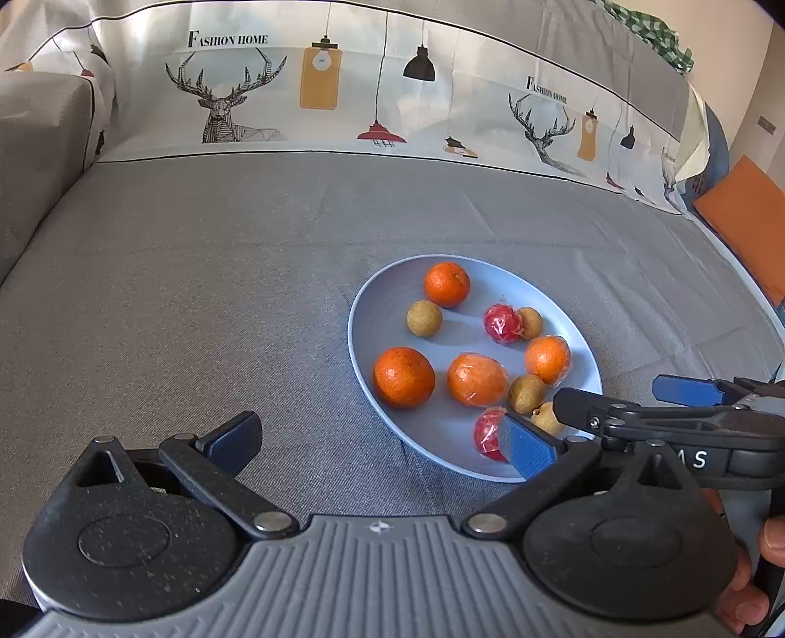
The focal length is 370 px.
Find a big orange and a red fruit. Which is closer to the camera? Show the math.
Big orange: at (405, 380), depth ≈ 20.9 cm
Red fruit: at (503, 324), depth ≈ 27.1 cm
Depths: 20.9 < 27.1
Answer: big orange
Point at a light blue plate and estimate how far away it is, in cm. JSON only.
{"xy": [440, 428], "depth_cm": 22.3}
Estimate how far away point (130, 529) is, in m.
0.048
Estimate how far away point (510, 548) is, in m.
0.053
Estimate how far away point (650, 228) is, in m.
0.608
